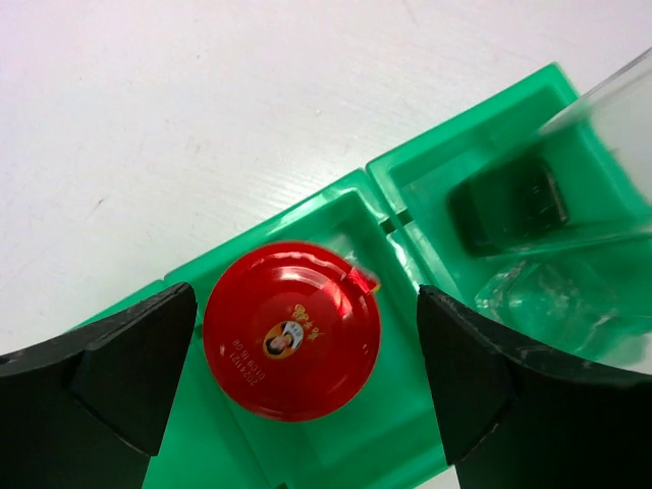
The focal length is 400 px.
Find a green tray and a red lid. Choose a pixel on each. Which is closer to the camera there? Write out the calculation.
Green tray: pixel (381, 216), depth ≈ 20.8 cm
Red lid: pixel (292, 323), depth ≈ 14.4 cm
Comparison: 14.4 < 20.8
Answer: red lid
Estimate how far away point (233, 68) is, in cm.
30.1
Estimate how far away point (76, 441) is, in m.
0.079
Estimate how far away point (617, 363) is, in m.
0.235
